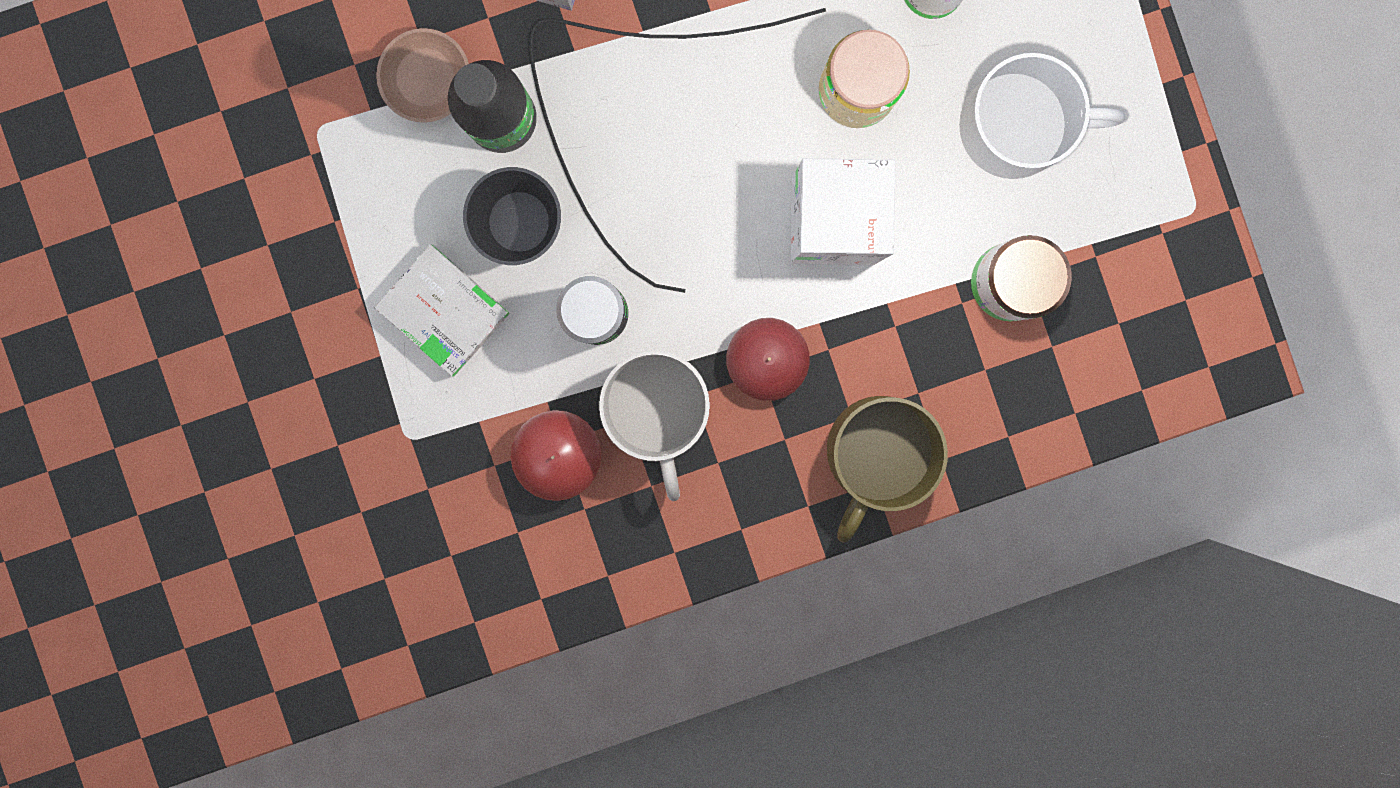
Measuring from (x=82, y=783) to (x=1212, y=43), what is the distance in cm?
148.8

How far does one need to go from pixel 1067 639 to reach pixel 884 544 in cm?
37.6

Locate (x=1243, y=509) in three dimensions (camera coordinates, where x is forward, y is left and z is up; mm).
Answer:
(2611, -622, -132)

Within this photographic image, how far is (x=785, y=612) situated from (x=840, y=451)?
2.361 ft

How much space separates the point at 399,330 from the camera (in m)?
1.90

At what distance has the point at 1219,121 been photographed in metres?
2.61

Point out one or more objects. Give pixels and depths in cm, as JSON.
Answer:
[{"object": "bowl", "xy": [419, 74], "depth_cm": 191.7}, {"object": "mug", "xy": [655, 409], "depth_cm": 192.1}]

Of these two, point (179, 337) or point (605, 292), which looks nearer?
point (605, 292)

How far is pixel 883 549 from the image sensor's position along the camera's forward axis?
8.568ft

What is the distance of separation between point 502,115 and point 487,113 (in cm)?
1.8

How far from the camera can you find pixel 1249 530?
2612 millimetres

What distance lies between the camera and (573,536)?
1926 millimetres

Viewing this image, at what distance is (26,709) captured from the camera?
6.325 feet

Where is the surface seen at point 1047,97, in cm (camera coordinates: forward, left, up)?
(191.8, -29.2, 24.9)

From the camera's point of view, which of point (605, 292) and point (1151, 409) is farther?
point (1151, 409)

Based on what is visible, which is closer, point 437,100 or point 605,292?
point 605,292

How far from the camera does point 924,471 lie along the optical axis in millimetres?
1922

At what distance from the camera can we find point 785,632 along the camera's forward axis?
8.571 ft
